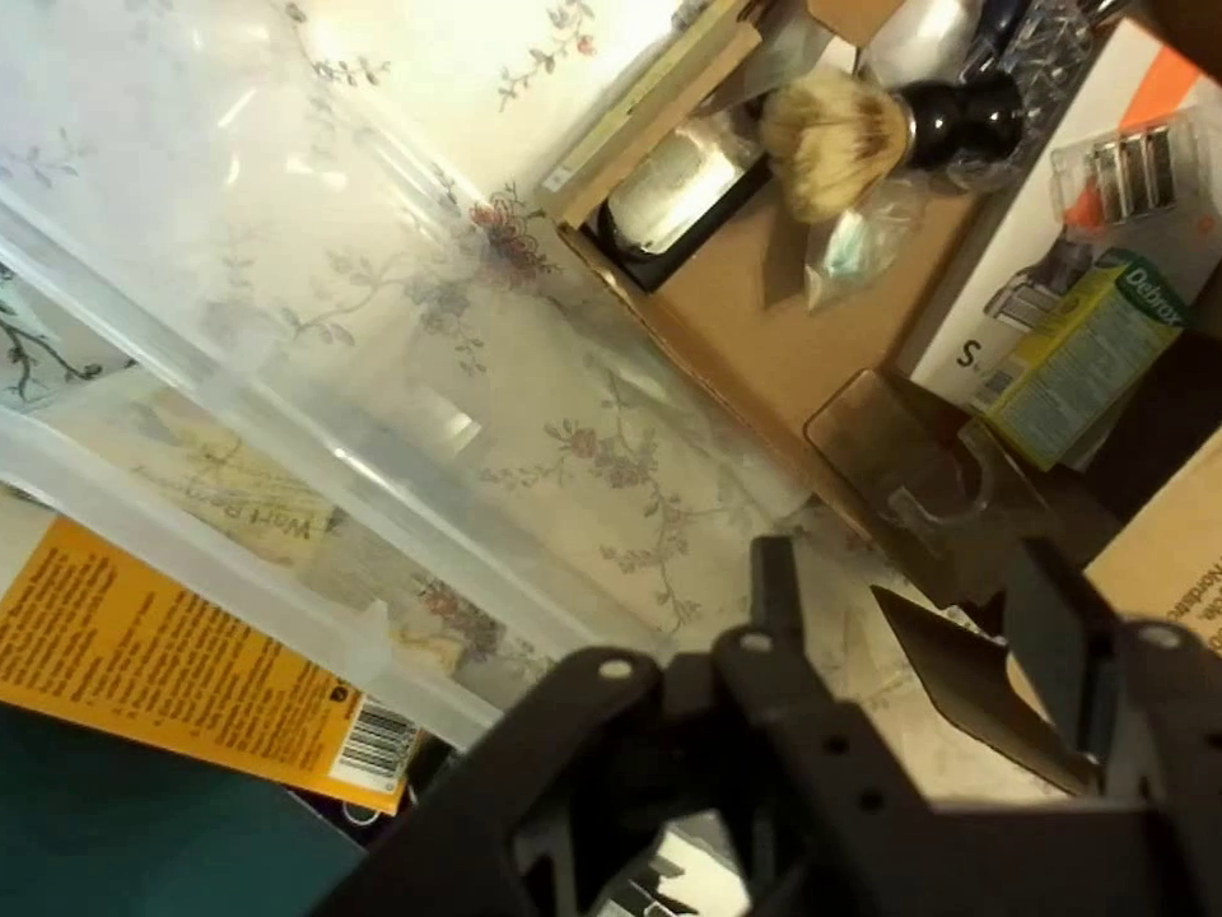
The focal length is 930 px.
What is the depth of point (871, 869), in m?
0.076
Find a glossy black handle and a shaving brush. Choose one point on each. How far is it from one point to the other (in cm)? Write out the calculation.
Glossy black handle: pixel (969, 116), depth: about 40.5 cm
Shaving brush: pixel (849, 131), depth: about 37.4 cm
Difference across the image: about 5.8 cm
Depth difference = 40.5 - 37.4 = 3.1 cm
Straight-line distance = sqrt(difference across the image^2 + depth difference^2) = sqrt(5.8^2 + 3.1^2) = 6.6 cm
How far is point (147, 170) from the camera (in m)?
0.368
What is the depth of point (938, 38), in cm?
37.5
